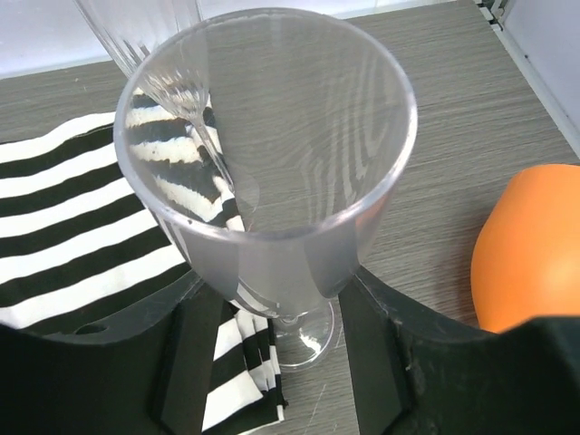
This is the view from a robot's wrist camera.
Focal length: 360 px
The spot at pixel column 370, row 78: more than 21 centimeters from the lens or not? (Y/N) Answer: N
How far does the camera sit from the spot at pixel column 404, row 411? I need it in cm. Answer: 6.9 centimeters
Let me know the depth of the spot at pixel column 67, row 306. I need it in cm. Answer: 25.7 centimeters
